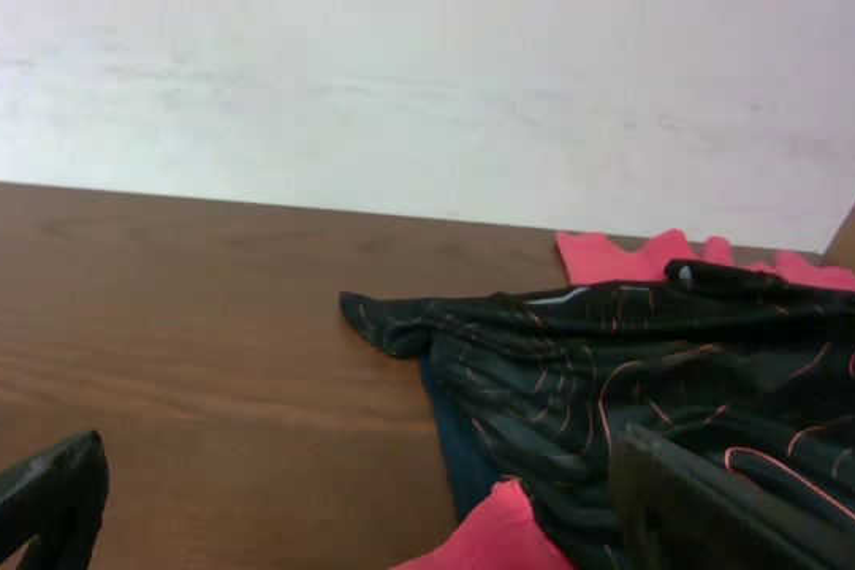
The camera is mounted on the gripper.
Would moving the gripper 40 centimeters in its pointing direction leave it still before the dark blue cloth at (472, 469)?
(1) No
(2) Yes
=> (1) No
Which way, and how far, should the hand shift sideways to be centered on the dark blue cloth?
(1) right by 6.8 centimeters
(2) left by 6.8 centimeters
=> (1) right by 6.8 centimeters
